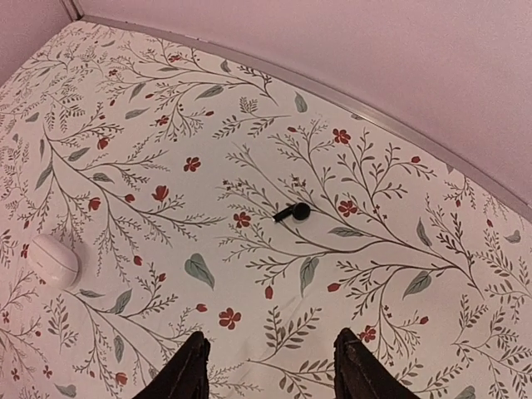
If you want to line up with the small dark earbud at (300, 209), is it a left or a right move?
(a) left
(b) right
b

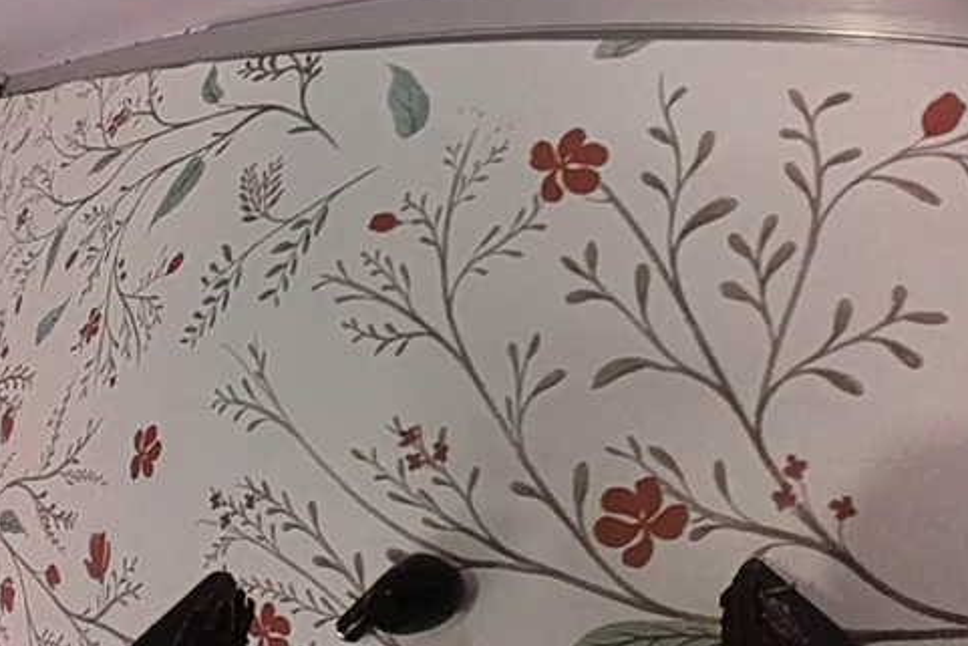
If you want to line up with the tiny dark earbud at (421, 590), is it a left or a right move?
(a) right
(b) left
b

